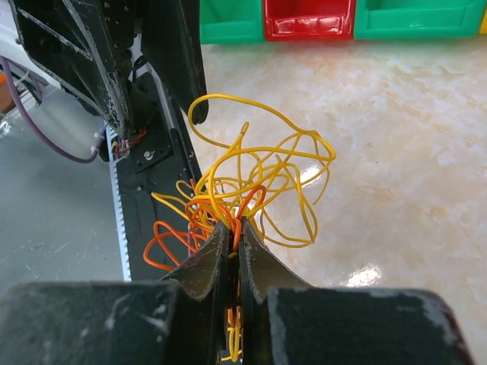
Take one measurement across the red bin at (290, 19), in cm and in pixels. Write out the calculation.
Physical span ≈ 11.6 cm
Edge pixels: (264, 20), (354, 20)
Span in the image = 354 - 264 = 90 px
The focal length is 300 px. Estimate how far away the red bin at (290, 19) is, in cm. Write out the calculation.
Depth = focal length × physical span / span in the image = 300 × 11.6 / 90 = 38.7 cm
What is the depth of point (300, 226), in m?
0.322
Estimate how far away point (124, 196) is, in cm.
44.1
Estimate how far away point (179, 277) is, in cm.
7.9
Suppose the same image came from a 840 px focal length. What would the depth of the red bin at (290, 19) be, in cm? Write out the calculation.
Depth = focal length × physical span / span in the image = 840 × 11.6 / 90 = 108.3 cm
